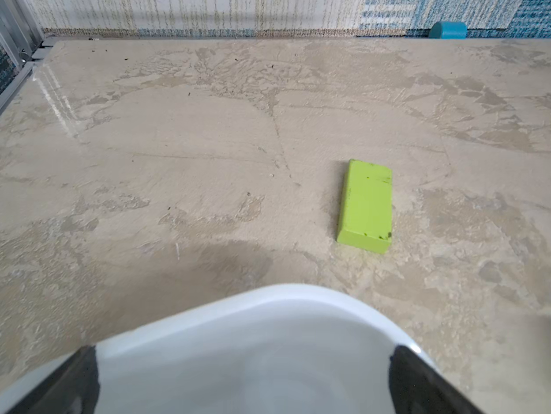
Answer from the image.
**Is the green cube located at x=366, y=196's width bigger than 4cm? Answer yes or no.**
no

